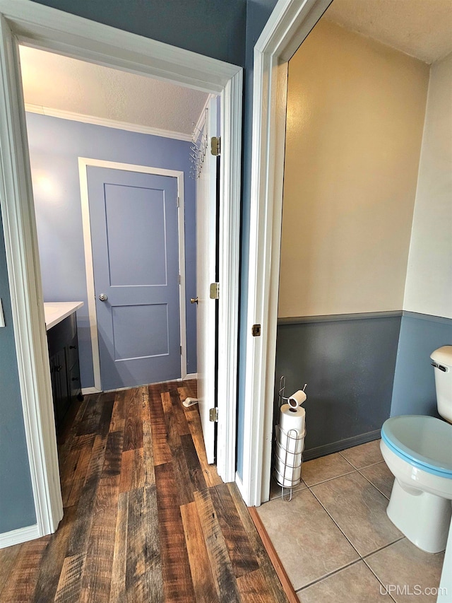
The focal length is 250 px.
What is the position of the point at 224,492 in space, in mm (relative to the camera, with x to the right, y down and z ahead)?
(-6, 1040, 1349)

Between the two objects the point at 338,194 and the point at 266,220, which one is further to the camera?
the point at 338,194

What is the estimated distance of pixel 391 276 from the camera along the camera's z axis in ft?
5.31

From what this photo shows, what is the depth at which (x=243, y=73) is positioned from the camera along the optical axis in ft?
3.61

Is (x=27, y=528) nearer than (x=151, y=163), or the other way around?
(x=27, y=528)

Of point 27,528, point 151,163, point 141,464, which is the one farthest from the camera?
point 151,163

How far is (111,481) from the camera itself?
1403 mm

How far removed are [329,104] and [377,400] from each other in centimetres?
184

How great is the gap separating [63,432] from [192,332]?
4.36 feet

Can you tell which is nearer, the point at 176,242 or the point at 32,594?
the point at 32,594

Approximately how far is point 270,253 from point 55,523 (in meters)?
1.57

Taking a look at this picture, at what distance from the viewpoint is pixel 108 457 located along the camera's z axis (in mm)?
1580

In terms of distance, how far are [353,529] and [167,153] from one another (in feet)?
9.69

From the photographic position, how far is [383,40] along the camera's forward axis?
1.35 metres

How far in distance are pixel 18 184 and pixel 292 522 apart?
1.87m

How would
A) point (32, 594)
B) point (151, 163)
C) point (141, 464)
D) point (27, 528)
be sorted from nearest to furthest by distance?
point (32, 594) < point (27, 528) < point (141, 464) < point (151, 163)

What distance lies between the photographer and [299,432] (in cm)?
125

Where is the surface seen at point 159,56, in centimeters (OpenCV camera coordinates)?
(-26, -96, 98)

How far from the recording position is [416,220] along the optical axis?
1.59m

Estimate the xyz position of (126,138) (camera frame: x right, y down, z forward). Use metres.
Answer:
(-0.89, -1.45, 2.19)

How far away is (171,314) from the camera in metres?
2.54

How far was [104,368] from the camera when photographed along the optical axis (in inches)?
93.1

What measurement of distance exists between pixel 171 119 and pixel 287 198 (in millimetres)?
1506
